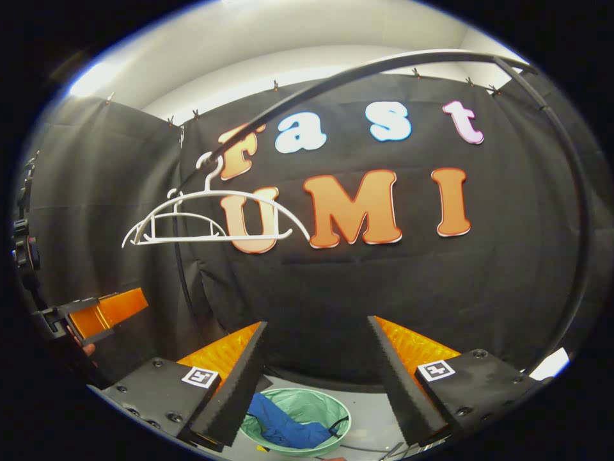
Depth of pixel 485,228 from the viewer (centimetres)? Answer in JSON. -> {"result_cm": 59.5}
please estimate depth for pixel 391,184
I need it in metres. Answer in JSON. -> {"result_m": 0.677}
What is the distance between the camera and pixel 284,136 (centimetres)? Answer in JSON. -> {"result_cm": 75.7}
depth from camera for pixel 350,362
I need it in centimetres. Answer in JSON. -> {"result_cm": 82.3}
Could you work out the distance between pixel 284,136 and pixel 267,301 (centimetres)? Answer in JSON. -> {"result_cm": 81.1}
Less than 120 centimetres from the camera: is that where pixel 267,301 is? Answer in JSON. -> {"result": true}
